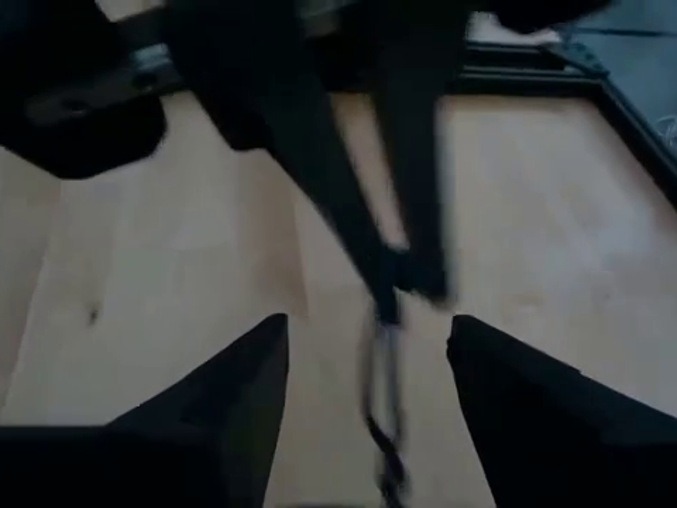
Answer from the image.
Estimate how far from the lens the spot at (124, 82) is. Estimated at 12.3 centimeters.
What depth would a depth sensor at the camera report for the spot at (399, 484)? I'd say 24.5 centimeters.
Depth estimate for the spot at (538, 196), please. The camera is 39.9 centimeters from the spot at (538, 196).
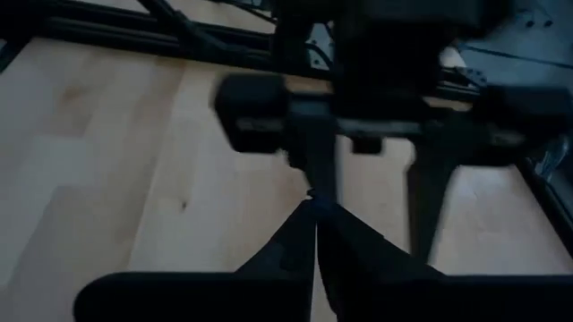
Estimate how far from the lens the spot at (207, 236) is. Estimated at 28.7 centimeters.
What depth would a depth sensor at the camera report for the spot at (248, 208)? I'd say 31.3 centimeters.
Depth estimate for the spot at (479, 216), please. The camera is 37.4 centimeters from the spot at (479, 216).
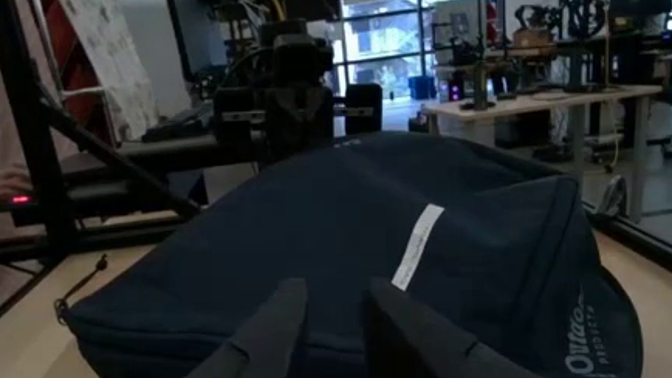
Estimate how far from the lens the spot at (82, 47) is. Estimated at 221.7 centimeters.
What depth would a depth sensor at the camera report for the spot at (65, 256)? I'd say 74.0 centimeters.
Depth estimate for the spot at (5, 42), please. The camera is 64.9 centimeters from the spot at (5, 42).
